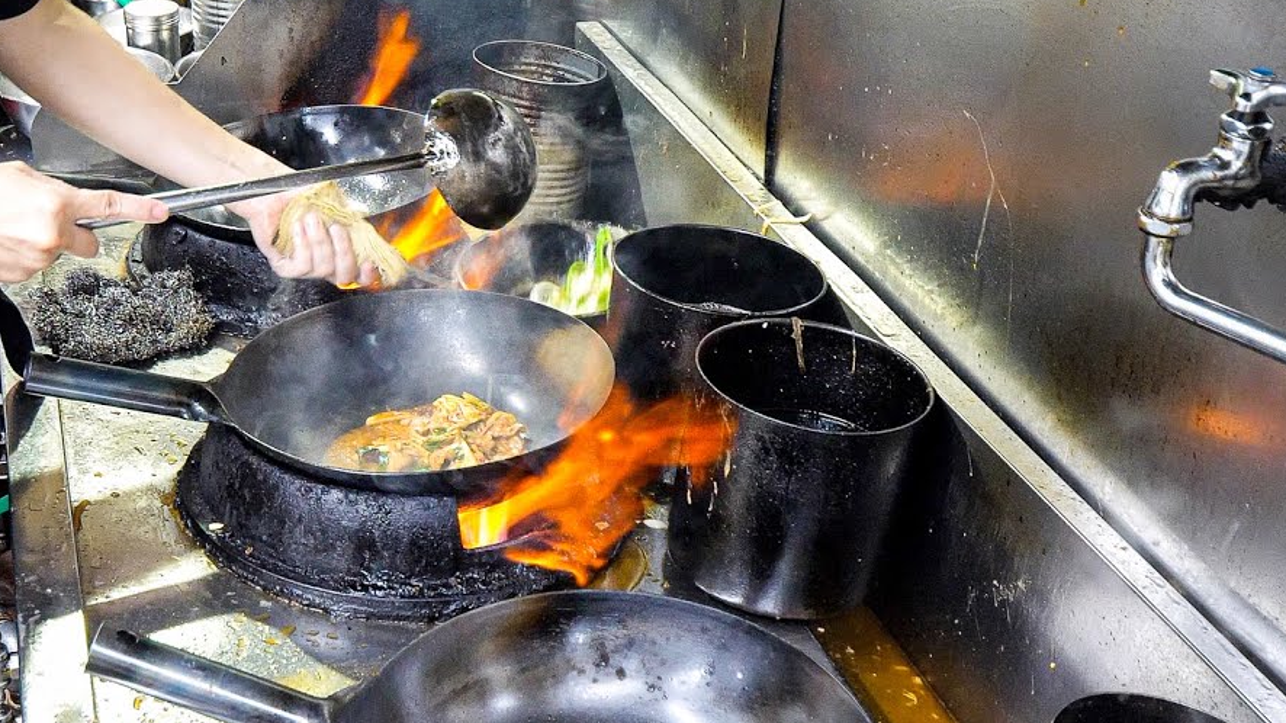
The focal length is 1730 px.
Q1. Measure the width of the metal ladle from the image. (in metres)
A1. 0.10 metres

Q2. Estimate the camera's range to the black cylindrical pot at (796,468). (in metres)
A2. 1.15 metres

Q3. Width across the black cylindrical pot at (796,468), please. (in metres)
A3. 0.15 metres

